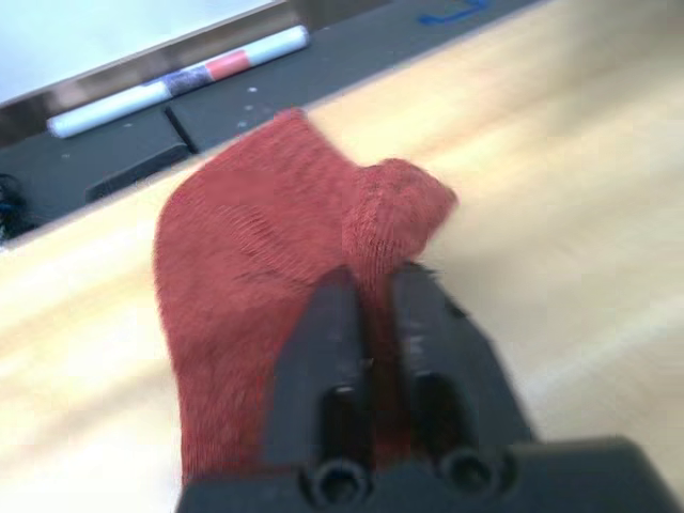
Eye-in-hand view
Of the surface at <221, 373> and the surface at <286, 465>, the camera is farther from the surface at <221, 373>.
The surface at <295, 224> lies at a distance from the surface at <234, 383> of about 0.045m.
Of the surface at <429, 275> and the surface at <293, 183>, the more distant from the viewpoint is the surface at <293, 183>.
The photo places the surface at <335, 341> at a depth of 0.073m.
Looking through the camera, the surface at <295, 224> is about 0.118m away.
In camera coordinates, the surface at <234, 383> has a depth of 0.095m.
